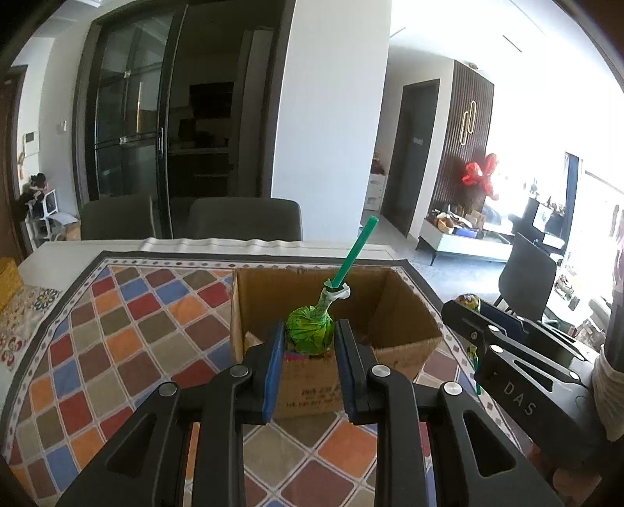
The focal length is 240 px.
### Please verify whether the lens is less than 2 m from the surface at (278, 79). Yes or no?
yes

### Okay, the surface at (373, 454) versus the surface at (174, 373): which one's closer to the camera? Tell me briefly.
the surface at (373, 454)

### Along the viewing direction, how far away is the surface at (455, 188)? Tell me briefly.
It's about 2.24 m away.

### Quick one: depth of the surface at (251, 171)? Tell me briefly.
Roughly 1.45 m.

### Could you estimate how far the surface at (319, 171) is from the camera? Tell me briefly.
The depth is 1.35 m.

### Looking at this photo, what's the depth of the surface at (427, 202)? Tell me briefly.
Around 2.41 m.

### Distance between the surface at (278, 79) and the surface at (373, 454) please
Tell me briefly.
~1.51 m

